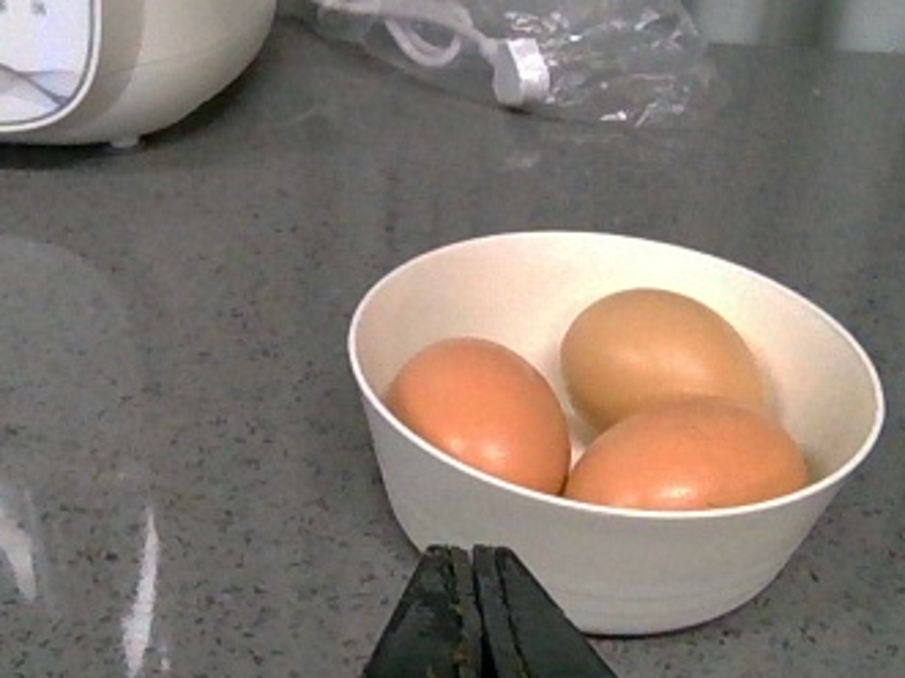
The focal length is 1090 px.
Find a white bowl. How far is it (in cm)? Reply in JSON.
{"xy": [630, 572], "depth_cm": 21.3}
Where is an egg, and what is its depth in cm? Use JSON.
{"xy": [466, 395], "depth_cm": 24.4}
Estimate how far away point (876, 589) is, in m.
0.251
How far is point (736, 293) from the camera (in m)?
0.282
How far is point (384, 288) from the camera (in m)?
0.271
